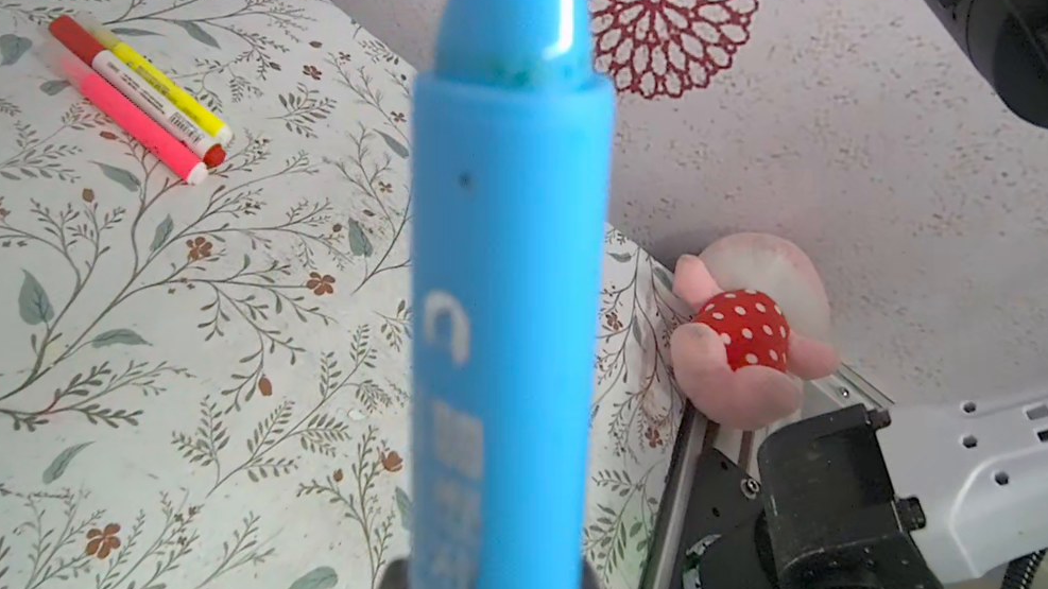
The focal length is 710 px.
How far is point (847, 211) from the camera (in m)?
0.618
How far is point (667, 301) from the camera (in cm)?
61.4
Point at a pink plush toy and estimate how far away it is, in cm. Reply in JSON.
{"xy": [748, 348], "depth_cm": 51.9}
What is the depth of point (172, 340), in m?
0.386
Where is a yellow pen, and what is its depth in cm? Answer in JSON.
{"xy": [188, 105], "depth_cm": 48.6}
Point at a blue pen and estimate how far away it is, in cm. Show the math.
Pixel: (514, 101)
Endpoints: (412, 201), (606, 208)
Size in pixels = √((606 - 412)² + (208 - 201)²) = 194 px
Real size ≈ 1.4 cm
Distance = focal length · real size / size in pixels = 710 · 1.4 / 194 = 5.1 cm
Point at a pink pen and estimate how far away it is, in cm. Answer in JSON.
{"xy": [103, 97], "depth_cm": 46.1}
